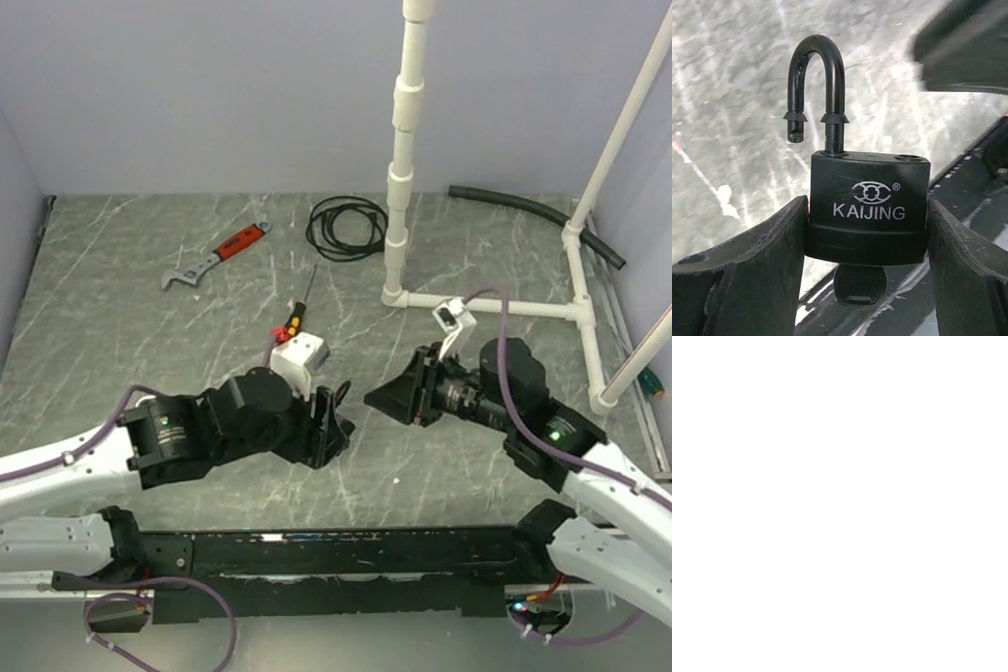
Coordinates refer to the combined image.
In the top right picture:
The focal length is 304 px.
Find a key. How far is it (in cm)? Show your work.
Position in the image: (859, 286)
Edges: (833, 285), (886, 285)
Apparent span = 886 - 833 = 53 px
Real span ~ 2.5 cm
Depth = focal length * real span / apparent span = 304 * 2.5 / 53 = 14.3 cm
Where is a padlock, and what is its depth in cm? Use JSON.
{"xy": [867, 210], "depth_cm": 12.7}
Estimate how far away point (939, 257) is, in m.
0.108
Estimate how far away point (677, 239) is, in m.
0.264
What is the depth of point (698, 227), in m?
0.270
